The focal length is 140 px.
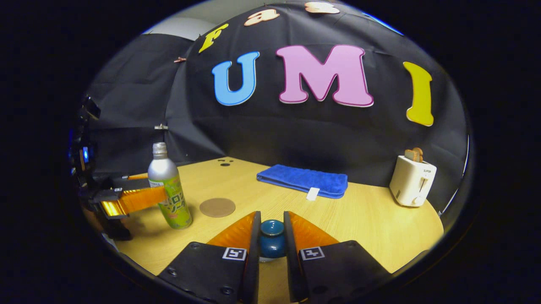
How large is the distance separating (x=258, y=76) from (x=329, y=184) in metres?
0.69

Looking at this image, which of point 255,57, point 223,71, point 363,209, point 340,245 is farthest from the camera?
point 223,71

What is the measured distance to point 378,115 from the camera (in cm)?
39.0

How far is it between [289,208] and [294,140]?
1.228 ft

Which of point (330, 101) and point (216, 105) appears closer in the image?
point (330, 101)

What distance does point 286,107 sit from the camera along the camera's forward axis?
59.4cm

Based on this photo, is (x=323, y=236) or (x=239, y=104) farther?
(x=239, y=104)

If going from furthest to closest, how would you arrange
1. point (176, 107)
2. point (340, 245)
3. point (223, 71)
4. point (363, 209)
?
point (176, 107)
point (223, 71)
point (363, 209)
point (340, 245)

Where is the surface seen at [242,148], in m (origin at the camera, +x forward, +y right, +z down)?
(0.830, -0.181, -0.049)

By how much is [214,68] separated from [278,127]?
0.73 m

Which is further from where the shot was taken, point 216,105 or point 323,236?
point 216,105

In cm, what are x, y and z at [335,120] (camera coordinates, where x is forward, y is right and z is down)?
(50.1, 26.1, -16.7)

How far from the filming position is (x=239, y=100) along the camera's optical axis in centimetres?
71.1

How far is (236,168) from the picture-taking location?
2.387 feet

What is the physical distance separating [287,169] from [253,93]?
1.614 ft

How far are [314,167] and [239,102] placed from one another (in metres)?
0.57

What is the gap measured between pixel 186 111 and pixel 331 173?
122.6cm

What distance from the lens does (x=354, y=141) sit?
488 mm

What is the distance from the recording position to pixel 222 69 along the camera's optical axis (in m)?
0.71

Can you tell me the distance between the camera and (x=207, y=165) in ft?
2.47

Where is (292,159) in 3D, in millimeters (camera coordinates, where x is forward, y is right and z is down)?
(678, 103, 20)

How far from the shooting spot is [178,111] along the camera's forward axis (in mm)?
940

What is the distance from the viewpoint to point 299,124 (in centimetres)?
59.5
